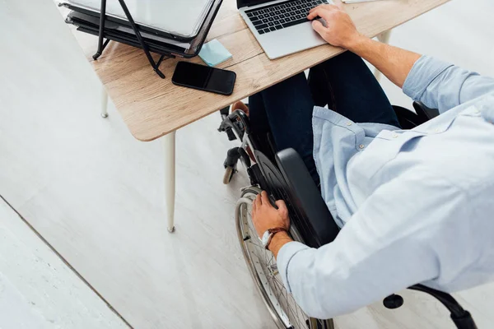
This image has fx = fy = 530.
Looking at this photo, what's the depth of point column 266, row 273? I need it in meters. 1.52 meters
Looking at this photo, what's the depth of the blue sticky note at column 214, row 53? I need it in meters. 1.21 meters
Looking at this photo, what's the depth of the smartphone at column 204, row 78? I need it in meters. 1.17 meters
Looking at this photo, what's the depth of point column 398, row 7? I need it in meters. 1.34 meters
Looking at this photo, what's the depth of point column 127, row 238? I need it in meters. 1.58 meters
